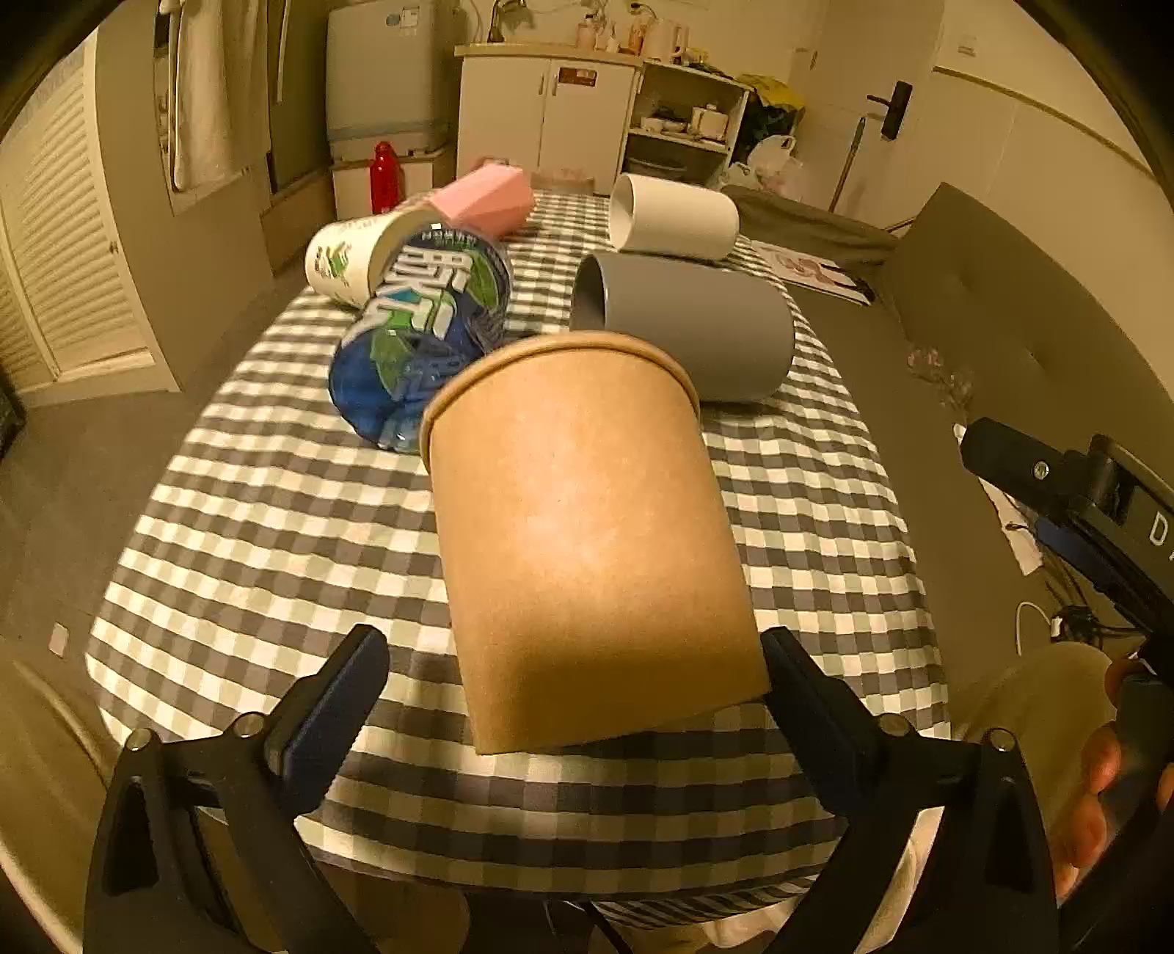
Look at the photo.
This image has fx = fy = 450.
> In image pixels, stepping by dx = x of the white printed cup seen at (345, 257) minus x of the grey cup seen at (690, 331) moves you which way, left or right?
Left
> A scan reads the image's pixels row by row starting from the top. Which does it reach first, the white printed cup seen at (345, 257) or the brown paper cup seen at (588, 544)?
The white printed cup
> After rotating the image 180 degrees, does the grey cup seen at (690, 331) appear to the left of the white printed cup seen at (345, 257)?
Yes
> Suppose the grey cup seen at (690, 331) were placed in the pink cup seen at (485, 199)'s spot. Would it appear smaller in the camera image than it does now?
Yes
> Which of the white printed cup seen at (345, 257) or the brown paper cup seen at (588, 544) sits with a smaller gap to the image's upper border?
The white printed cup
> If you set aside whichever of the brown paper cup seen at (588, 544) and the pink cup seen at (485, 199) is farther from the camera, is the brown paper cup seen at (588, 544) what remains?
Yes
